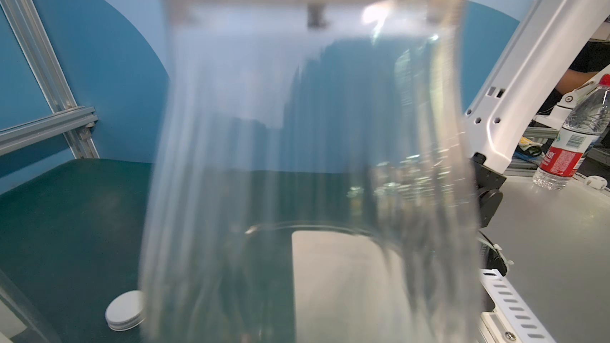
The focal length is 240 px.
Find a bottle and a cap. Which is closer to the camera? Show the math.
Bottle: pixel (586, 122), depth ≈ 46.0 cm
Cap: pixel (123, 317), depth ≈ 24.5 cm
Comparison: 24.5 < 46.0
Closer to the camera: cap
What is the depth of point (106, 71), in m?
0.49
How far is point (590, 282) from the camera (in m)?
0.34
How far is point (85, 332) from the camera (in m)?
0.24
